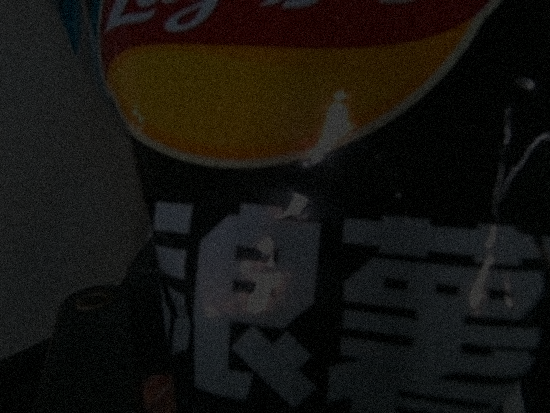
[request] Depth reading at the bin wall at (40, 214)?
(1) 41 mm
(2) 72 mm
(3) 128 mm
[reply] (3) 128 mm
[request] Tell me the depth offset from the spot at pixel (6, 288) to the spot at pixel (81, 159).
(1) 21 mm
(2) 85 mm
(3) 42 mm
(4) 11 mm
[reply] (1) 21 mm
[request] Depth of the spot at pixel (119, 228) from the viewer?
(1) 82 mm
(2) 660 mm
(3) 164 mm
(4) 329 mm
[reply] (3) 164 mm
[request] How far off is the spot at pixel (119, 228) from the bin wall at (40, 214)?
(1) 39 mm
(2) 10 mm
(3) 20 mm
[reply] (1) 39 mm
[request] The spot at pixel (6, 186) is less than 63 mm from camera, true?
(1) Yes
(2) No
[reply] (2) No
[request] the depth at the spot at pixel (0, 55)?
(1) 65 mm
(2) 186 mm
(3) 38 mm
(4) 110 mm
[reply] (4) 110 mm
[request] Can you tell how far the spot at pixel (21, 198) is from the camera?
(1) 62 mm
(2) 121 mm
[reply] (2) 121 mm
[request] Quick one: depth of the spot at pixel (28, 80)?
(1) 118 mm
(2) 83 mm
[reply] (1) 118 mm
